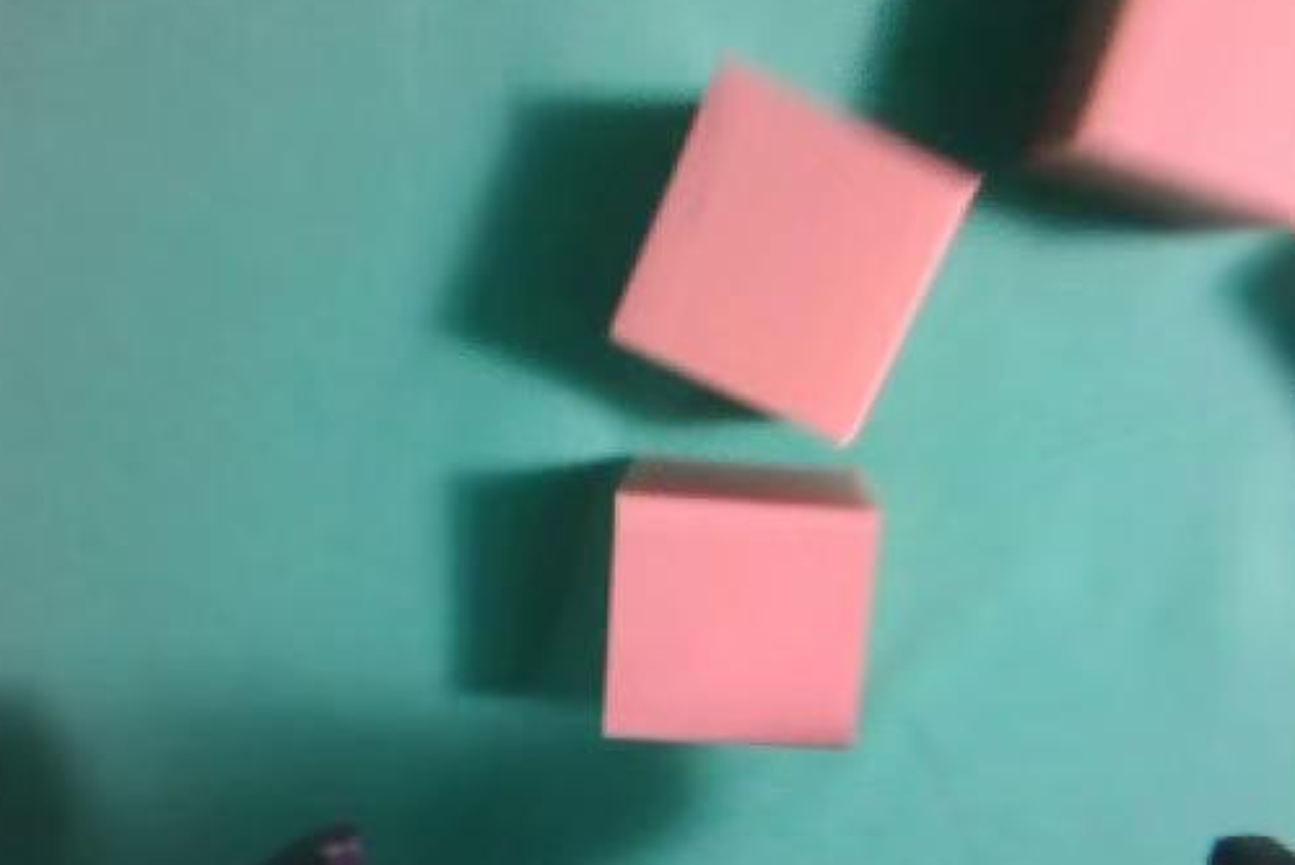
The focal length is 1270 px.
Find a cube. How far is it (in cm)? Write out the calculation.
Pixel: (743, 606)
Edges: (607, 595), (871, 616)
Size in pixels = √((871 - 607)² + (616 - 595)²) = 265 px
Actual size ≈ 3.3 cm
Depth = focal length × actual size / size in pixels = 1270 × 3.3 / 265 = 15.8 cm
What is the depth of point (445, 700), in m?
0.19
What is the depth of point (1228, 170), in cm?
14.9
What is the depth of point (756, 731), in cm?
16.3
